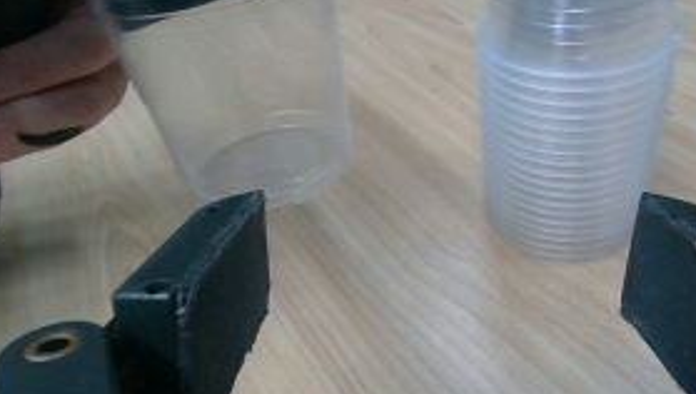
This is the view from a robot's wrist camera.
Question: What's the distance to the held cup @ (240, 66) from the camera position, in cm? Just the number.
Answer: 12.9

Question: What's the 3D distance the held cup @ (240, 66) to pixel (385, 357), in cm? Just the number.
Answer: 12.9

Question: Taking depth into account, what's the distance between pixel (238, 210) and pixel (550, 18), in cm? Just the number.
Answer: 12.0

Question: What's nearer the camera in this picture, pixel (238, 210) or pixel (689, 81)?
Answer: pixel (238, 210)

Question: pixel (385, 357) or pixel (562, 21) nearer to camera
Answer: pixel (562, 21)

